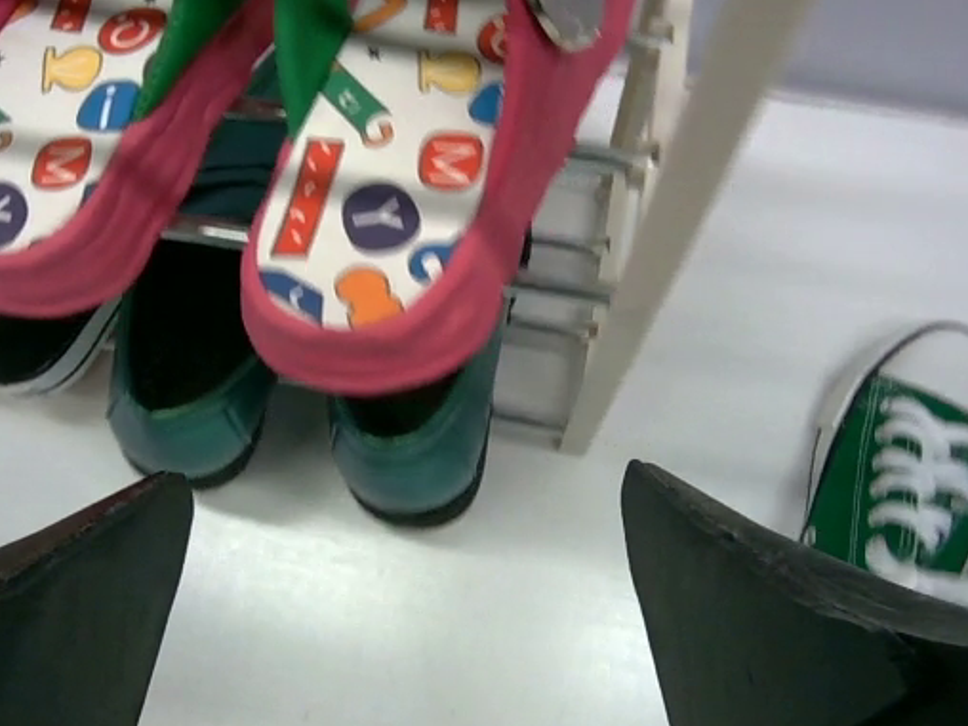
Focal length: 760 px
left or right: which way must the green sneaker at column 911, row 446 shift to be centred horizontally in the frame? left
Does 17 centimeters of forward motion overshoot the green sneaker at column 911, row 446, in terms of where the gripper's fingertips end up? yes
